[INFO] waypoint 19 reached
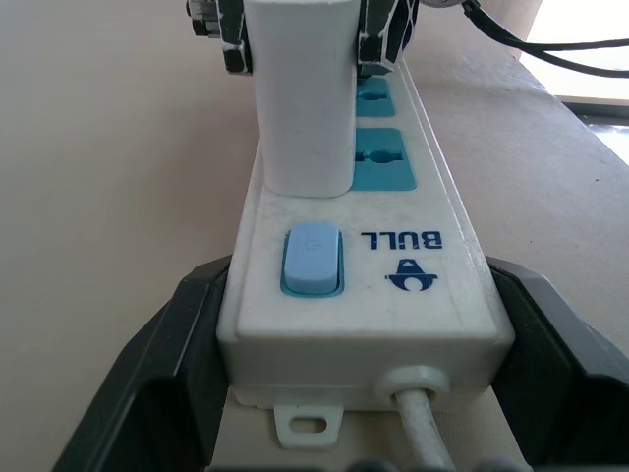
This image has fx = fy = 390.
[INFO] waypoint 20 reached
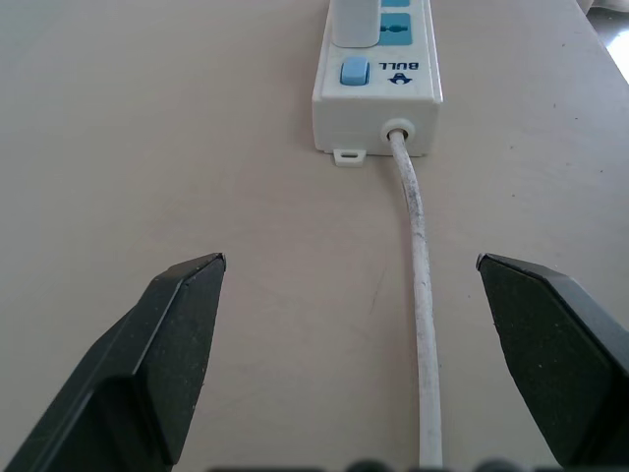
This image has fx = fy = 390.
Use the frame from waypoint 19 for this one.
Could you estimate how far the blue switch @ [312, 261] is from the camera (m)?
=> Approximately 0.080 meters
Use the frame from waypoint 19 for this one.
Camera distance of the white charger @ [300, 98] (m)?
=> Approximately 0.084 meters
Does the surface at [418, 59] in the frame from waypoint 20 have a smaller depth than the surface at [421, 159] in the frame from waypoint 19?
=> No
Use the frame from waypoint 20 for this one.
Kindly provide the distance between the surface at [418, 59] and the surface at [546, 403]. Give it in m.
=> Approximately 0.156 meters
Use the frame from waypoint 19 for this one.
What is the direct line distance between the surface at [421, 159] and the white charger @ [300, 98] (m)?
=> Approximately 0.046 meters
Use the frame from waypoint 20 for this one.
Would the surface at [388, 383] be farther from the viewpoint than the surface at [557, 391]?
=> Yes
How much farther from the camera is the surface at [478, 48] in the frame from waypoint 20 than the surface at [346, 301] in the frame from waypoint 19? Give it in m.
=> 0.162 meters
